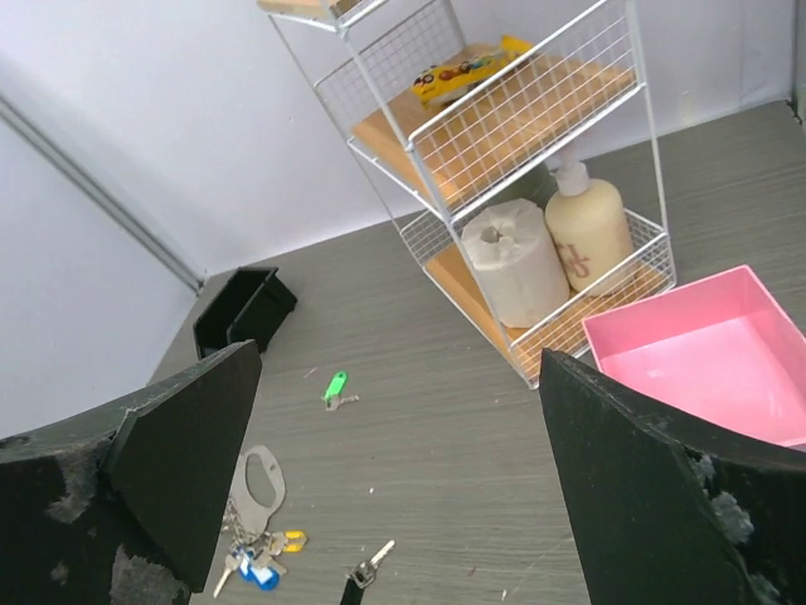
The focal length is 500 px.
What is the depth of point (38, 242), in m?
0.89
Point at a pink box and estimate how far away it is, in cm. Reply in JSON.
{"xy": [709, 347], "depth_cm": 46.9}
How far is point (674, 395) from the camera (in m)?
0.46
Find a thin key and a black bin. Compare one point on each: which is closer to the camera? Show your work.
Thin key: pixel (365, 572), depth ≈ 49.1 cm
Black bin: pixel (247, 311), depth ≈ 80.1 cm
Comparison: 49.1 < 80.1
Closer to the camera: thin key
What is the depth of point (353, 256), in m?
0.90
